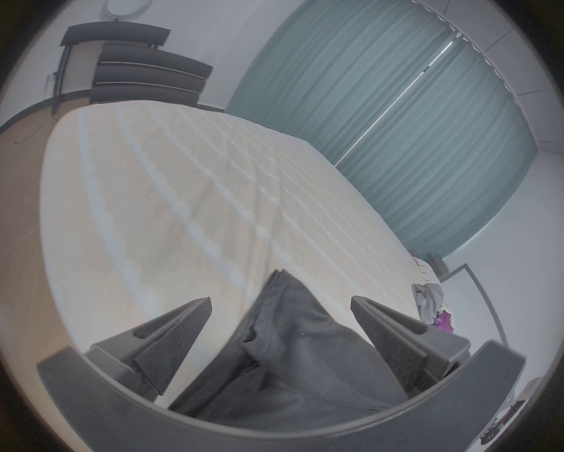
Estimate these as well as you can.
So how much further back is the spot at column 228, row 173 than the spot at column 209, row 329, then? About 5.8 in
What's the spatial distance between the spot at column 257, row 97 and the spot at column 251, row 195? About 77.6 in
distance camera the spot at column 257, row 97 About 58.9 in
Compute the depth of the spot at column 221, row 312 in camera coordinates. About 4.9 in
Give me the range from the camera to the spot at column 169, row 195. About 6.2 in
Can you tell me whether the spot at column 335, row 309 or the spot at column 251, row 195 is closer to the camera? The spot at column 335, row 309
